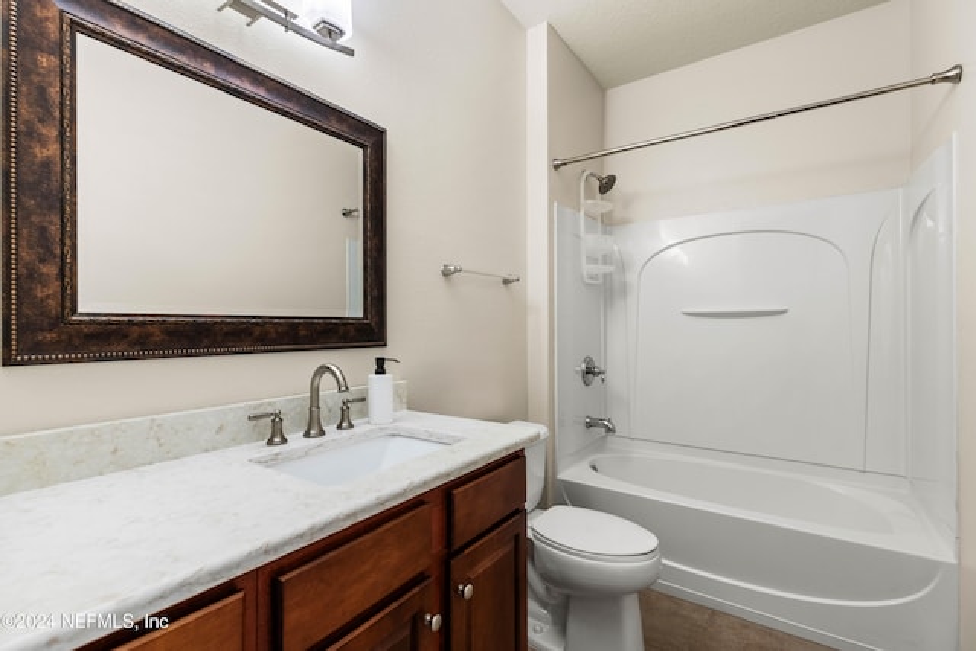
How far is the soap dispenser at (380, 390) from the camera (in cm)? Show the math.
Edge pixels: (385, 356), (378, 424)
True size: about 19.5 cm
Size in pixels = sqrt((385 - 378)^2 + (424 - 356)^2) = 68 px
Focal length: about 460 px
Depth = focal length * true size / size in pixels = 460 * 19.5 / 68 = 131.9 cm
